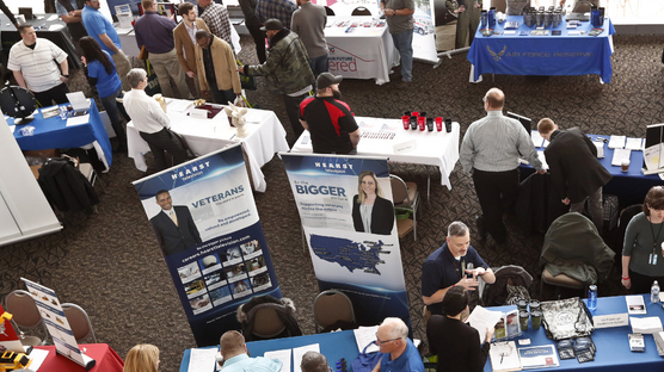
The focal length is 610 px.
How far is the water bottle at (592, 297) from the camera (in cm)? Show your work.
Endpoints: (593, 284), (591, 311)
Physical size ≈ 17.9 cm
Size in pixels = √((593 - 591)² + (311 - 284)²) = 27 px
Depth = focal length × physical size / size in pixels = 610 × 17.9 / 27 = 404.4 cm
